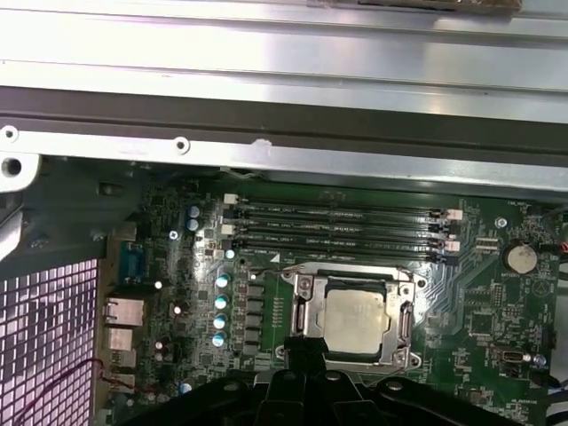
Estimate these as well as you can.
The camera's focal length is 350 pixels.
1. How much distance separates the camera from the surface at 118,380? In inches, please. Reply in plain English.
From the viewpoint of this photo, the surface at 118,380 is 9.5 inches away.
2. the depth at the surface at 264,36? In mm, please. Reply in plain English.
Along the camera's viewing axis, the surface at 264,36 is 275 millimetres out.
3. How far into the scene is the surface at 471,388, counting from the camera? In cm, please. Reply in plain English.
From the lens, the surface at 471,388 is about 25.1 centimetres away.
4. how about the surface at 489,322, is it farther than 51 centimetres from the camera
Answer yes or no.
no
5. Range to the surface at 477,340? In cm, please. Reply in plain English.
The z-distance from the camera to the surface at 477,340 is 25.1 centimetres.
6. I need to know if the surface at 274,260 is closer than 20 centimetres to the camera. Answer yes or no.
no
